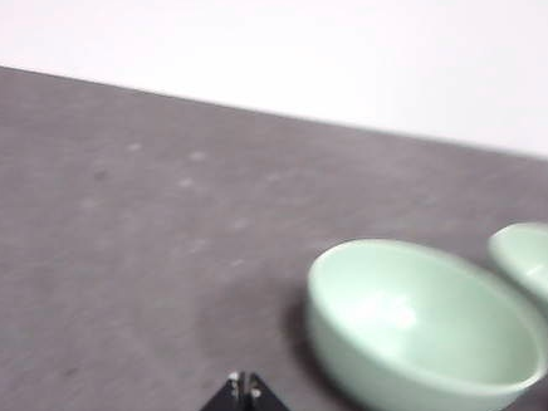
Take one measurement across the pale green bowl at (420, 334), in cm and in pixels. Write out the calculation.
Physical span: about 12.1 cm
Edge pixels: (308, 281), (524, 389)
Span in the image = sqrt((524 - 308)^2 + (389 - 281)^2) = 241 px
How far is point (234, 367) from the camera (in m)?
0.329
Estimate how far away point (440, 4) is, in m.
0.721
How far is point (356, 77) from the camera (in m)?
0.763
